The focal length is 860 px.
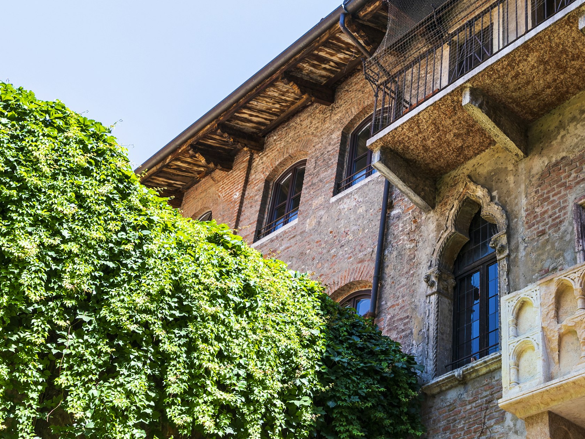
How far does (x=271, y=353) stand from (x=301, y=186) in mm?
6587

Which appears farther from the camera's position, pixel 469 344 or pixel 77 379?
pixel 469 344

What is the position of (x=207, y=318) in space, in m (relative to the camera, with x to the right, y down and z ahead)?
(-0.72, 0.85, 7.56)

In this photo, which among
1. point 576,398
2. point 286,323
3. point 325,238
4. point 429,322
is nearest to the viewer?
point 576,398

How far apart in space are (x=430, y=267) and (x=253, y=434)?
12.0 feet

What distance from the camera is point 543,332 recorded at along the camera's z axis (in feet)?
22.7

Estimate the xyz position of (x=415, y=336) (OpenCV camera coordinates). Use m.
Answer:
(1.43, 1.35, 9.90)

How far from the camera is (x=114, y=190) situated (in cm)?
763

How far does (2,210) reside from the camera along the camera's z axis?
6.97 m

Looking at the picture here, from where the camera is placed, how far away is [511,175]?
9.75m

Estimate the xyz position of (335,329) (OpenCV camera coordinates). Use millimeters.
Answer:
(450, 1137, 8929)

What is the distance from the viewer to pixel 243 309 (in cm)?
796

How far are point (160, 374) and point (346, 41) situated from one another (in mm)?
7555

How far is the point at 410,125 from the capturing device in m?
10.2

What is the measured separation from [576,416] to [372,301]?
14.1 ft

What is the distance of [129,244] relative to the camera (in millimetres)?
7436

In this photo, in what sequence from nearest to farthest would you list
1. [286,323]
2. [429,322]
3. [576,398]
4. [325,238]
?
1. [576,398]
2. [286,323]
3. [429,322]
4. [325,238]

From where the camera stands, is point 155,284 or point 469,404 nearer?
point 155,284

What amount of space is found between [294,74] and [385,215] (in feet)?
12.1

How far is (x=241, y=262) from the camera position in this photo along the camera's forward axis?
8254 mm

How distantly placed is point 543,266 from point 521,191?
1139 millimetres

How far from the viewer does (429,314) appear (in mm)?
9831

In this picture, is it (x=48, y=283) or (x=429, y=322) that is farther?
(x=429, y=322)
